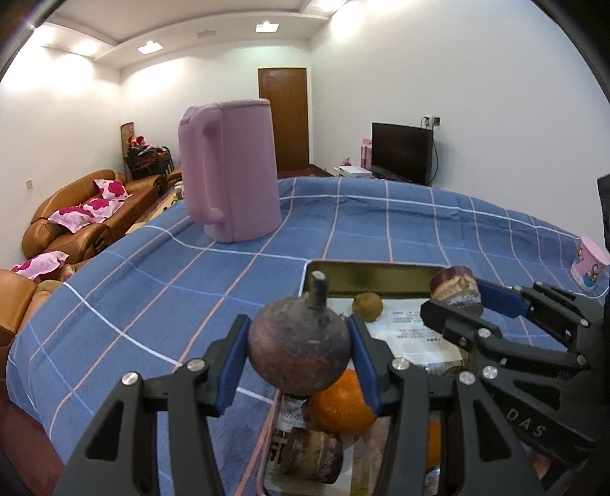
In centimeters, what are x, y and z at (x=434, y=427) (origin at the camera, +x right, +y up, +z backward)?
(8.7, -10.7, -10.2)

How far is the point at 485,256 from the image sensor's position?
0.296 metres

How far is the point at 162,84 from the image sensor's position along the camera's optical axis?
105.78 inches

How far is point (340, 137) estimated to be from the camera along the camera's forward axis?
2906 mm

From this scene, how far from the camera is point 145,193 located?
7.688 ft

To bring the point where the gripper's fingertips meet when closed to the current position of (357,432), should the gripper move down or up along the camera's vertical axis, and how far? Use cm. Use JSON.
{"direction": "down", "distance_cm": 7.0}

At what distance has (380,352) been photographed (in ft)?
0.278

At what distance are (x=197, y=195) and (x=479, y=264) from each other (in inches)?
16.16

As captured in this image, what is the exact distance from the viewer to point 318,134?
3698 millimetres

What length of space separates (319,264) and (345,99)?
10.222ft

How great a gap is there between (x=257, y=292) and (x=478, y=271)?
1.003ft

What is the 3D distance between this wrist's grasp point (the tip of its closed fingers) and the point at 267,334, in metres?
0.040

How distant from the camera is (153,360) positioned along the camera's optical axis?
16.8 cm

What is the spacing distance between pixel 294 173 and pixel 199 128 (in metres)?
4.129

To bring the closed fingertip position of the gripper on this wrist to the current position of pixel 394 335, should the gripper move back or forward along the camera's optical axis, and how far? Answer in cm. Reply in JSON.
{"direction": "forward", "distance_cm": 6.3}

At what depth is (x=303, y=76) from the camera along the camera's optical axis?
3305 millimetres

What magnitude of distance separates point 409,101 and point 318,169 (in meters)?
2.653

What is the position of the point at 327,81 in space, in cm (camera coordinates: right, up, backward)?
(44.6, 276.4, -278.9)

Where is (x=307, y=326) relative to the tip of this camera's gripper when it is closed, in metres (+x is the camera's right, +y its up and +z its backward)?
(0.004, 0.008, 0.039)

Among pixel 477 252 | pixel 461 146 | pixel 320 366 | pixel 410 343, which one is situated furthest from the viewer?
pixel 461 146

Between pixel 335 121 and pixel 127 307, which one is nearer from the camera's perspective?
pixel 127 307

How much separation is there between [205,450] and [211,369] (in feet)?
0.115

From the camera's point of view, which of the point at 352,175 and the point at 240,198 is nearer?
the point at 240,198

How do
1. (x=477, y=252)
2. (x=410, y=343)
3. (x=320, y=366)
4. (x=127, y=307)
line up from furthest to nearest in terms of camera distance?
(x=477, y=252) > (x=127, y=307) > (x=410, y=343) > (x=320, y=366)

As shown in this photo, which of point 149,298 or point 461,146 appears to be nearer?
point 149,298

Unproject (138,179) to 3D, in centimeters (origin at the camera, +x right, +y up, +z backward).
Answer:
(-261.5, 133.3, -299.0)

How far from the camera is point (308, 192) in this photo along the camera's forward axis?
43.1cm
